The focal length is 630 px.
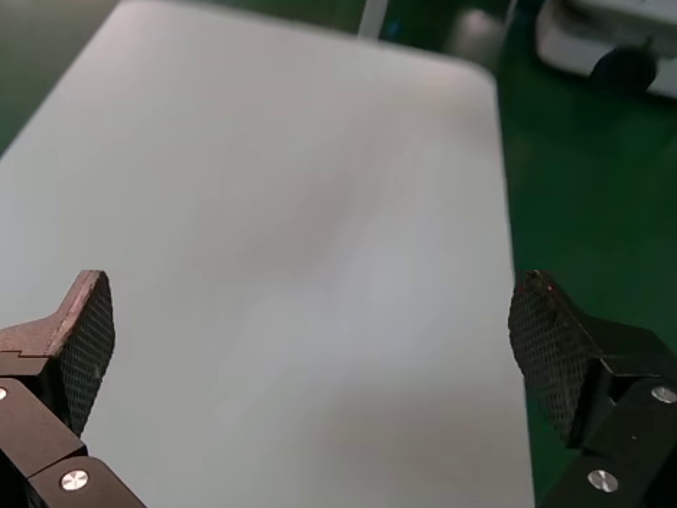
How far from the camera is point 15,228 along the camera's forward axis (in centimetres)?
52.8

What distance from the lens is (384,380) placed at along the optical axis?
54.0cm

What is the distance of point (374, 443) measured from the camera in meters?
0.501

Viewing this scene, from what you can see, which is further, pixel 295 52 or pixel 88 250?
pixel 295 52

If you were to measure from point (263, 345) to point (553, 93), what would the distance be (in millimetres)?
1530

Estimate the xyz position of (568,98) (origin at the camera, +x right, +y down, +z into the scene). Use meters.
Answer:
(0.621, -0.426, 1.806)

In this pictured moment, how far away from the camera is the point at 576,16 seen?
1755 mm

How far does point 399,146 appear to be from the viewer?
743 mm

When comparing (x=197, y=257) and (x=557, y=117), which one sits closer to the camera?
(x=197, y=257)

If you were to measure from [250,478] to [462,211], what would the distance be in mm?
382

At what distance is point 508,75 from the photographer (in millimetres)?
1809

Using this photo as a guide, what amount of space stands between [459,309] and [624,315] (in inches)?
33.54

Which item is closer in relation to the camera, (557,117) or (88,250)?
(88,250)

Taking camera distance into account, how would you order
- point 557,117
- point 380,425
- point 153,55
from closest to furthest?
point 380,425
point 153,55
point 557,117

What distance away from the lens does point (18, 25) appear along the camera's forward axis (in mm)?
1463

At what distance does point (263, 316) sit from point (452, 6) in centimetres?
170.2

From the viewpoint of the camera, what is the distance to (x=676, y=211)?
1605 millimetres

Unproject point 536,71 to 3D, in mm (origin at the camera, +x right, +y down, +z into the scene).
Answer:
(554, -520, 1863)

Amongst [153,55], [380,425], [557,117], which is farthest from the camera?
[557,117]

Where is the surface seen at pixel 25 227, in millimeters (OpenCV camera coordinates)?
(-280, -24, 532)

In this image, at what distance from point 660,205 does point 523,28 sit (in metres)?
0.739

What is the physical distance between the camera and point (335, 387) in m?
0.522

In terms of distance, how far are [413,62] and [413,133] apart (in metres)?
0.153
